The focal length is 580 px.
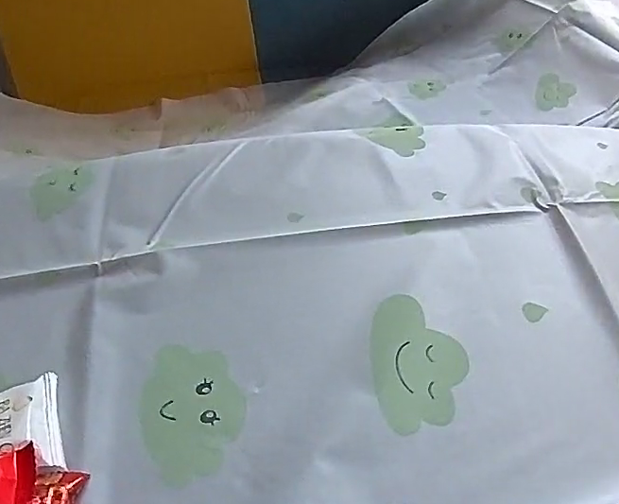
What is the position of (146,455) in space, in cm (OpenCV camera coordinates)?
(-6.5, 8.2, 21.8)

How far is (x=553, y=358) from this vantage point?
0.815ft

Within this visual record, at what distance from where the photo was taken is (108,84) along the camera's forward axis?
821mm

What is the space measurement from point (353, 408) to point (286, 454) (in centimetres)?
3.4

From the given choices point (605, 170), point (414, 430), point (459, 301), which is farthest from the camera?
point (605, 170)

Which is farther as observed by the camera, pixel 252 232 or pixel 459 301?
pixel 252 232

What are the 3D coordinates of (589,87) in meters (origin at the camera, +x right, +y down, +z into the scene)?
(0.284, -0.170, 0.519)

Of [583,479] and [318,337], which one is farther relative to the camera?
[318,337]

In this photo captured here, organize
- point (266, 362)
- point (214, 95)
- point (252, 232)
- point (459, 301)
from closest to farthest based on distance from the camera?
1. point (266, 362)
2. point (459, 301)
3. point (252, 232)
4. point (214, 95)

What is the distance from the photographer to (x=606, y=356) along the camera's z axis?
248 mm

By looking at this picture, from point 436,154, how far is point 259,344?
173 mm

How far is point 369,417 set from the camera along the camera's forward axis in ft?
0.756

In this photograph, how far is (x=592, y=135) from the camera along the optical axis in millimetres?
373

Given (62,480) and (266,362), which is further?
(266,362)

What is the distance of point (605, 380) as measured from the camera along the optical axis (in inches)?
9.43

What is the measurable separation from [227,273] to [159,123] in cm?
50.8

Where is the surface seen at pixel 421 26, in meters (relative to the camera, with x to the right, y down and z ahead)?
(0.161, -0.303, 0.739)

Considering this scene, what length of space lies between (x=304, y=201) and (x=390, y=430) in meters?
0.143

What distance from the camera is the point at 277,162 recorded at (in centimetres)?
35.1

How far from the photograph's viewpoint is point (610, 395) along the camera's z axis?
23.4cm

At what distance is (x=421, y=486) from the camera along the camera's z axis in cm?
20.8

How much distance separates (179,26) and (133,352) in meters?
0.659

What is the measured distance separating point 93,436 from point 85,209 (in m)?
0.153
